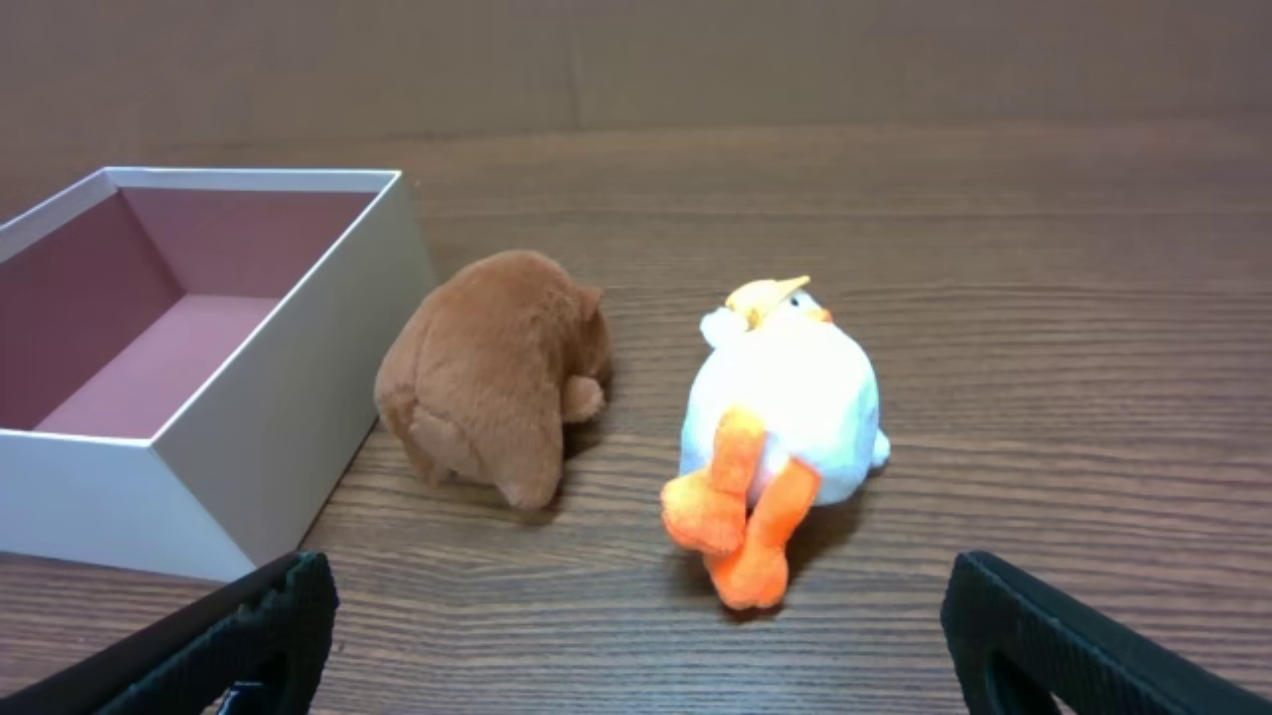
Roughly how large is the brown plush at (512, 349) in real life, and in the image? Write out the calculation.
Actual span ≈ 11.5 cm
Endpoints: (439, 481), (560, 264)
Apparent span = √((560 - 439)² + (481 - 264)²) = 248 px
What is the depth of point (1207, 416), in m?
0.301
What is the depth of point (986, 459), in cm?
29.0
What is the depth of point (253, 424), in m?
0.246
